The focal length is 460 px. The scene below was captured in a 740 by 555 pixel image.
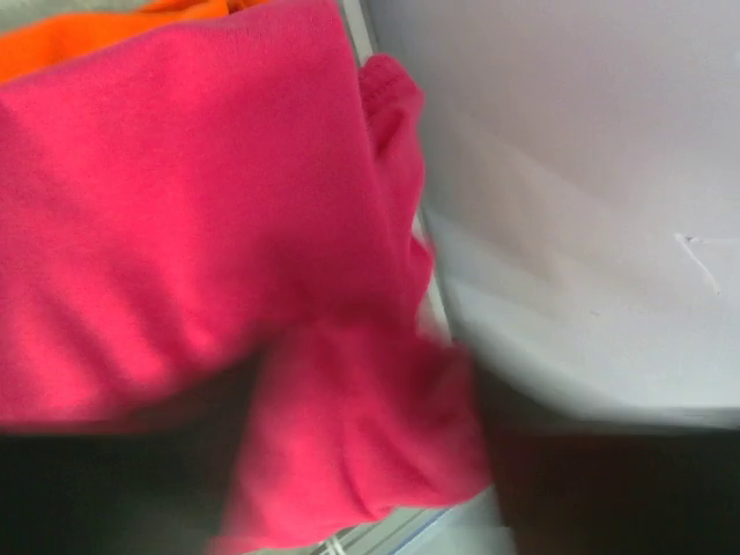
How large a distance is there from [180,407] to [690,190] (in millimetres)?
154

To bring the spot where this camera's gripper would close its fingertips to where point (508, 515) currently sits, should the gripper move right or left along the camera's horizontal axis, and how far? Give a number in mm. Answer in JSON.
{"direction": "right", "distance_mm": 25}

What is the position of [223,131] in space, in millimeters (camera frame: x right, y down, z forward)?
(-43, -39, 124)

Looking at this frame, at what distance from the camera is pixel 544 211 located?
205mm

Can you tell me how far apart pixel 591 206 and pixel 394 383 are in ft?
0.388

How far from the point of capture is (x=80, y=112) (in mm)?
119

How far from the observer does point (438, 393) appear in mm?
109

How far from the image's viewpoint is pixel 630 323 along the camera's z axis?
197mm

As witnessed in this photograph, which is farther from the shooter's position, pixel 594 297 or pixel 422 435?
pixel 594 297

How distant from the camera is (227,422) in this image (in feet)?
0.297

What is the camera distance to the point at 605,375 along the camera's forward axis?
0.775ft

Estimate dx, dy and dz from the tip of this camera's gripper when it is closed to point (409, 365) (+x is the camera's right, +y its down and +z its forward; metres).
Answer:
(0.013, 0.004, -0.036)

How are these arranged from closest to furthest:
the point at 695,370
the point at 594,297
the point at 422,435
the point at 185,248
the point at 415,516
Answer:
the point at 422,435 < the point at 185,248 < the point at 695,370 < the point at 594,297 < the point at 415,516

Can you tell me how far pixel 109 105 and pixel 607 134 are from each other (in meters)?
0.154

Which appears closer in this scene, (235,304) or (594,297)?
(235,304)

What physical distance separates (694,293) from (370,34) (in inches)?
7.16

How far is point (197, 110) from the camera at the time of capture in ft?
0.397

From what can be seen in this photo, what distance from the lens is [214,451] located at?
0.274 ft

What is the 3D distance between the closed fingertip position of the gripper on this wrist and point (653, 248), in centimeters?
11.1

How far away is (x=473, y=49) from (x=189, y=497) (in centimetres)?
18.5

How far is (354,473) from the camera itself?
4.53 inches

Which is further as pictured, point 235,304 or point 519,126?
point 519,126

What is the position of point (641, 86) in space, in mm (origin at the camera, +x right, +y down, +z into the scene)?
(79, -57, 136)

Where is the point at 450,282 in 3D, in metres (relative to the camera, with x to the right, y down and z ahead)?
(0.053, 0.006, 0.338)

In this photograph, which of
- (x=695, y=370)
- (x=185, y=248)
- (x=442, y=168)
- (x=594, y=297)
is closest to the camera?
(x=185, y=248)

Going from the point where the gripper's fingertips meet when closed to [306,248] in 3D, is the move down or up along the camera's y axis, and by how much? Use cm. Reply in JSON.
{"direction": "up", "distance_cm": 2.6}

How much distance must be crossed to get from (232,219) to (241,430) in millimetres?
59
